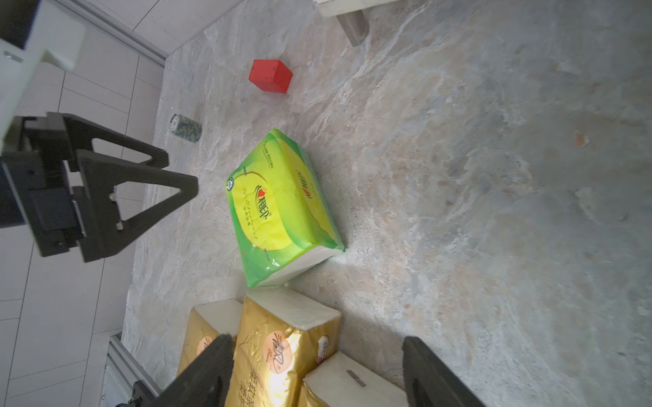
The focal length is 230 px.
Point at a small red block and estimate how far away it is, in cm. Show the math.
Pixel: (270, 75)
Edges: (251, 69), (290, 80)
Apparent span = √((290 − 251)² + (80 − 69)²) = 41 px
Actual span ≈ 6.3 cm
Distance = focal length × actual span ÷ apparent span = 230 × 6.3 ÷ 41 = 35.3 cm
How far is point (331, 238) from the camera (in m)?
0.229
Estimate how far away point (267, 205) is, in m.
0.236
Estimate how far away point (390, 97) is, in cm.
24.4
